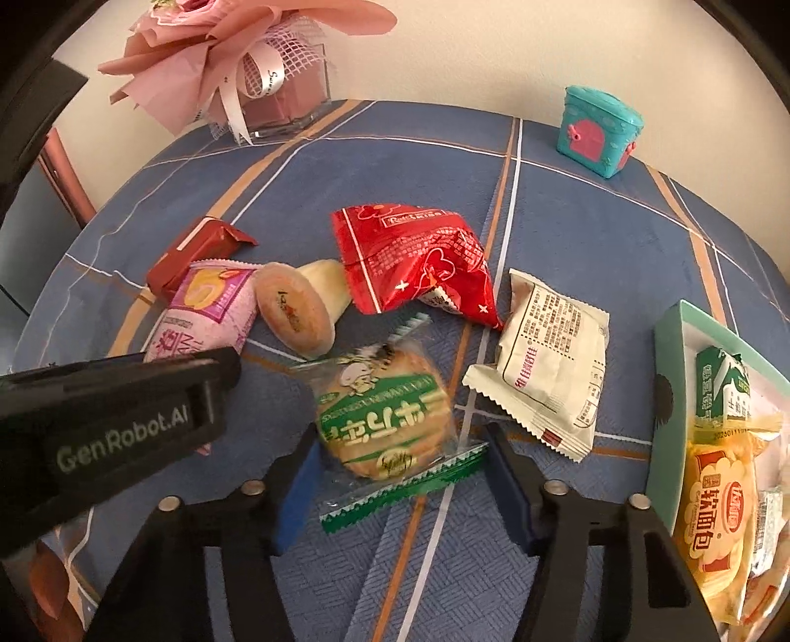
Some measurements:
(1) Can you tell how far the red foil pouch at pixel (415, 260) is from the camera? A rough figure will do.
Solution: The red foil pouch at pixel (415, 260) sits about 11 cm away.
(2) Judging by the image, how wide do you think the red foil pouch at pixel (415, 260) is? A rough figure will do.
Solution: My estimate is 6 cm.
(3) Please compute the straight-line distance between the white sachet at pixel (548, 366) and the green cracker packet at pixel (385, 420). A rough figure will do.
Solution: 7 cm or so.
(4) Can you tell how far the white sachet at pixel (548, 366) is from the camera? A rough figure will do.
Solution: Close to 12 cm.
